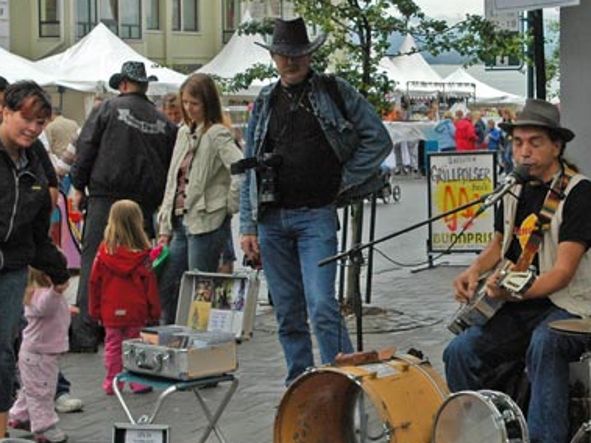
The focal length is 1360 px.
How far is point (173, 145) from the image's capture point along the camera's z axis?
9.99m

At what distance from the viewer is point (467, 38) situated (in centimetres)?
1231

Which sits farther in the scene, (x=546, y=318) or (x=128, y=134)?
(x=128, y=134)

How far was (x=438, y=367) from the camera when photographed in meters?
9.05

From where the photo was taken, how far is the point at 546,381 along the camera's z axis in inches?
235

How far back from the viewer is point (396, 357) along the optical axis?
6.18 meters

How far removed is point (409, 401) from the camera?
231 inches

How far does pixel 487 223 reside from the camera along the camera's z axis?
46.1ft

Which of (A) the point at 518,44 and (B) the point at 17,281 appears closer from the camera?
(B) the point at 17,281

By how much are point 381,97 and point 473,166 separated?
236 centimetres

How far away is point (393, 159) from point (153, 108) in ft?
83.0

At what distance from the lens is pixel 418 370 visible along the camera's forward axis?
239 inches

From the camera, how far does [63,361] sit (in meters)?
10.1

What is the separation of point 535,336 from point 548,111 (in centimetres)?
104

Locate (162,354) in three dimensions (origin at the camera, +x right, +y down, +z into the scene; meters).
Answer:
(-0.59, 0.60, 6.20)

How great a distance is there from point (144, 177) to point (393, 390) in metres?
4.34

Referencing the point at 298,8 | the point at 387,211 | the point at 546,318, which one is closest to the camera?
the point at 546,318

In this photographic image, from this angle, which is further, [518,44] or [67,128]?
[67,128]

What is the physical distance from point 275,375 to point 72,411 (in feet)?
4.99

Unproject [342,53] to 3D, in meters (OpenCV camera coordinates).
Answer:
(0.45, -1.63, 13.25)

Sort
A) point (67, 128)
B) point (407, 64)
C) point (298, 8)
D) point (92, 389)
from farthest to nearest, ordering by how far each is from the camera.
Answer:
point (407, 64) > point (67, 128) > point (298, 8) > point (92, 389)

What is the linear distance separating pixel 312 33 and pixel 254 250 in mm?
7686

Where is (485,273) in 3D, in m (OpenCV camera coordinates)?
(0.91, 0.25, 6.48)
